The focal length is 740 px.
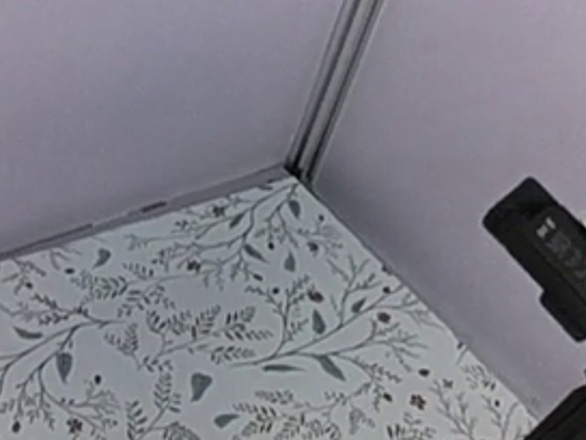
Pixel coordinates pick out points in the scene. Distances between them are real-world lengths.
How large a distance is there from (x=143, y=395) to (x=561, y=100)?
1.532ft

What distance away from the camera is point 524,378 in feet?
2.549

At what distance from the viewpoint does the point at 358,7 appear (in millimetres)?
783

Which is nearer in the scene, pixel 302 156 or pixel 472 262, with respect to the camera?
pixel 472 262

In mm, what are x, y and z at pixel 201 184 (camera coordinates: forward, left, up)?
(838, 105, 41)

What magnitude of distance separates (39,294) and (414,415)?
14.29 inches

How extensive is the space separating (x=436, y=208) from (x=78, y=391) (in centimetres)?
43.5

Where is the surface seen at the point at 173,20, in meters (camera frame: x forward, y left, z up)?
(0.635, 0.107, 0.178)

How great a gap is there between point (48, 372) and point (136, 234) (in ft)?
0.635

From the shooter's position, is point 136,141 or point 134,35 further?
point 136,141

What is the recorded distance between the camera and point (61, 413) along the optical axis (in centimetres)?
56.0

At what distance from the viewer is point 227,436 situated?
0.591 metres

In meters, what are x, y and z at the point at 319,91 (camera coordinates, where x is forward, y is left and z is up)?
(0.859, -0.032, 0.152)

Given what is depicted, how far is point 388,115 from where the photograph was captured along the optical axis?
82.1 cm

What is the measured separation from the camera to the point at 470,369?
2.386 ft

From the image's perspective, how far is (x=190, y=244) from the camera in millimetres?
747

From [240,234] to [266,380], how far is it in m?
0.187

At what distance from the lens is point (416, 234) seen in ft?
2.747

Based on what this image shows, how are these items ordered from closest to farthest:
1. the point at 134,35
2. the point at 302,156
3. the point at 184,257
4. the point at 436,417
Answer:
the point at 134,35, the point at 436,417, the point at 184,257, the point at 302,156

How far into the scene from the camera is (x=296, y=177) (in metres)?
0.883

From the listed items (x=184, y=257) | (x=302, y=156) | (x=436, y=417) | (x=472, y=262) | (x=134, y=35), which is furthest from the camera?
(x=302, y=156)

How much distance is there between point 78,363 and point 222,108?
0.312 m

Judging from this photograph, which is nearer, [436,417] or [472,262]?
[436,417]
